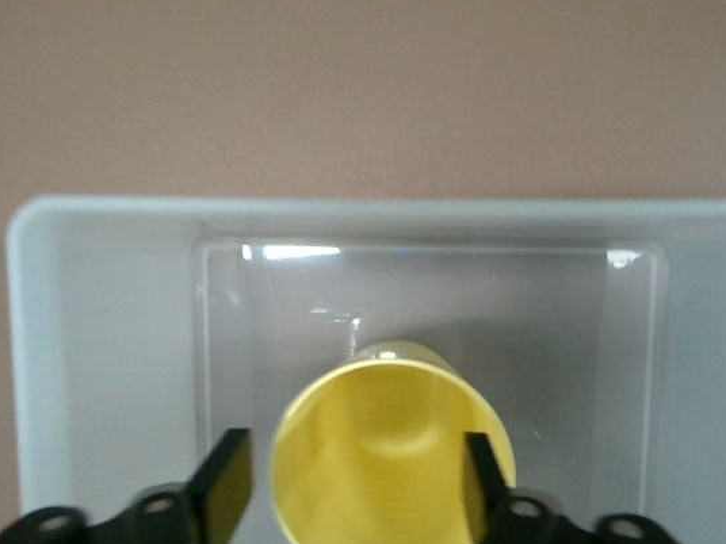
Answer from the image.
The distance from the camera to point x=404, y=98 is 24.4 cm.
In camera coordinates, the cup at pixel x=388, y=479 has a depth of 22.8 cm.
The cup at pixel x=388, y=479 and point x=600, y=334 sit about 11.8 cm from each other.
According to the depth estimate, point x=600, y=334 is 24.0 cm from the camera.
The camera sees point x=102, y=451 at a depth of 20.2 cm.
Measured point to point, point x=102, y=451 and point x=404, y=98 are 19.4 cm apart.
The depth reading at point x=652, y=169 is 23.4 cm.
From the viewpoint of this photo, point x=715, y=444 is 23.7 cm away.
